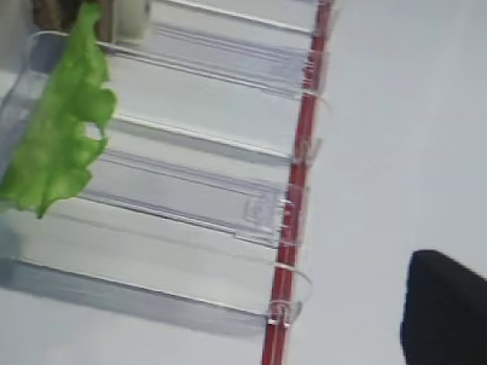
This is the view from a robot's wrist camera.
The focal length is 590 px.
How far are the gripper fingertips from the red strip near (287, 250)?
Answer: about 0.208 m
Is the bulky cabbage near (58, 127) beyond where the jaws end up after a 0.1 m advance along their pointing direction?
Answer: yes
Does the bulky cabbage near (58, 127) lie left or right of the jaws?
Answer: left
